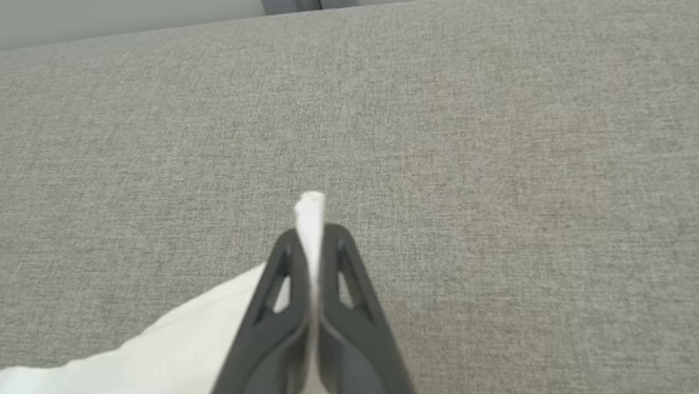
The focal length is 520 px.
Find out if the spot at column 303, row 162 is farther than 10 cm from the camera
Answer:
yes
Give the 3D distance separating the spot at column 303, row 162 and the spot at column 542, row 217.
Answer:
about 8.4 cm
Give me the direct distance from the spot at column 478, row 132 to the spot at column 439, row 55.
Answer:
about 4.5 cm
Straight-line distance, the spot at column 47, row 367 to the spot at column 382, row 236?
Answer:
about 12.1 cm
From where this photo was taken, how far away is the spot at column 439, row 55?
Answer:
about 21.7 cm
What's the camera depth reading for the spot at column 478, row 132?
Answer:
about 19.0 cm
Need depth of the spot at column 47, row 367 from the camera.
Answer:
about 16.6 cm
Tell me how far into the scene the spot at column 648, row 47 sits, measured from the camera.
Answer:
about 20.1 cm
